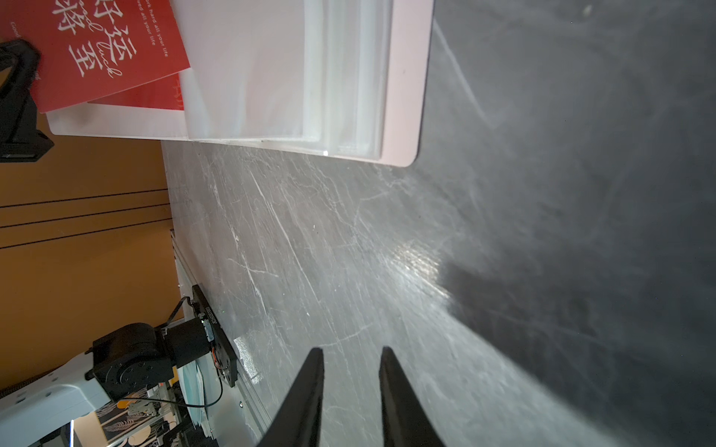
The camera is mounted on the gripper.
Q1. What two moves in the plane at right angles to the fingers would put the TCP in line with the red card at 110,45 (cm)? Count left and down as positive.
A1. (20.0, -11.5)

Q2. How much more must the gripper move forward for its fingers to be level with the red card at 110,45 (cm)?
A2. 18.0

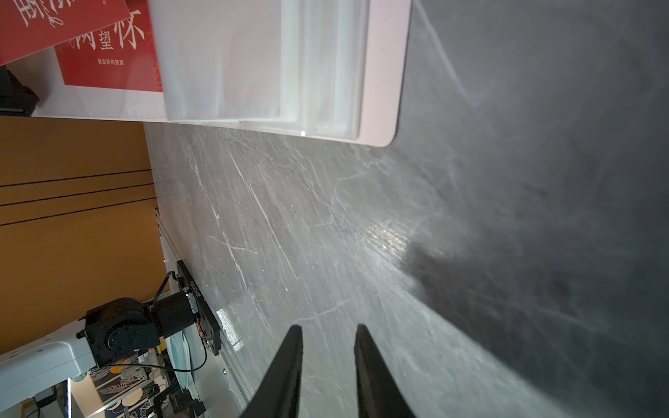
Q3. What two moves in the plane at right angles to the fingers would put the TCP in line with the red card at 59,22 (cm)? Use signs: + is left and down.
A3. (23.0, -12.8)

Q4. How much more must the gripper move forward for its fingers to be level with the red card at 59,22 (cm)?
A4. 17.8

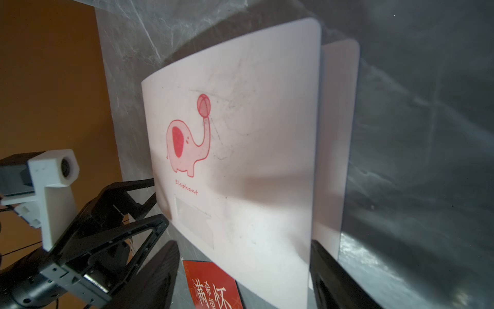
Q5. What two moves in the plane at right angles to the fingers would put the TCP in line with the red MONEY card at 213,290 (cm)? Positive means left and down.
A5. (3.8, 16.5)

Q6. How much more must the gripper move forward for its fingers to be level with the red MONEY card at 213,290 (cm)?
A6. 6.4

